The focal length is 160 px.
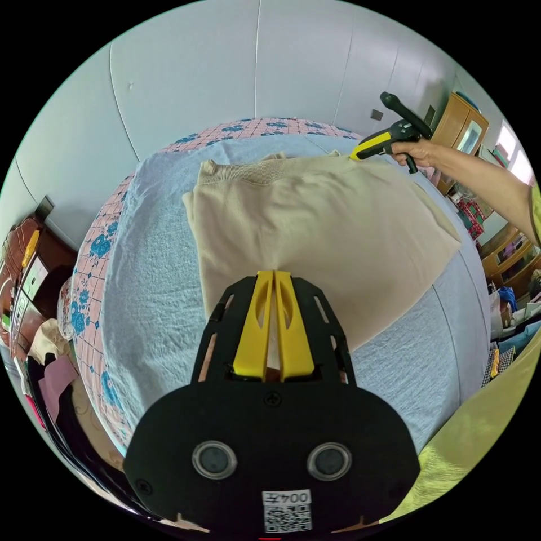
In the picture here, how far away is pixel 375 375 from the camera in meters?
0.18

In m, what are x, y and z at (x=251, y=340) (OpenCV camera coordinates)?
(-0.010, 0.031, 0.072)

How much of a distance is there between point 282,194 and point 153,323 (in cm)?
29.5

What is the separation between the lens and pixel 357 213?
0.26 meters

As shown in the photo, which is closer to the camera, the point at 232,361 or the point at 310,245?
the point at 232,361

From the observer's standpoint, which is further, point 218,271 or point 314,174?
point 314,174

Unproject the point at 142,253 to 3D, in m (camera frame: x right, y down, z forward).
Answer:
(-0.237, -0.039, 0.231)

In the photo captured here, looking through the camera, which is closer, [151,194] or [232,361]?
[232,361]

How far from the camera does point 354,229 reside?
0.24 m

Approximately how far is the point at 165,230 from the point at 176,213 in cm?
4.2

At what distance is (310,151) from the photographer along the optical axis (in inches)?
15.96

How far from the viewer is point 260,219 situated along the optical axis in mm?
230

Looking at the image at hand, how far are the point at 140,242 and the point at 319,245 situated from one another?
317mm

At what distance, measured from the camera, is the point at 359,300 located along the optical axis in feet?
0.63

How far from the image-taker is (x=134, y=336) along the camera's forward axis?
0.567 feet

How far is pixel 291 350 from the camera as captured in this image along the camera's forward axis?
0.07 m

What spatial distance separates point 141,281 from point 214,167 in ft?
0.81

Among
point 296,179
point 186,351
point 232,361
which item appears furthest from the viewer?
point 296,179

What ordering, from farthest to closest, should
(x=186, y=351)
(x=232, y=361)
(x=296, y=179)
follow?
(x=296, y=179), (x=186, y=351), (x=232, y=361)

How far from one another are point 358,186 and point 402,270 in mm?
207

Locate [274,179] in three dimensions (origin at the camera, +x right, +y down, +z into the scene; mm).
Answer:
(5, -188, 283)

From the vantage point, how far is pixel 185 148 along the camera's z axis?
41.5cm

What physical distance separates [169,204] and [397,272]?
0.46m
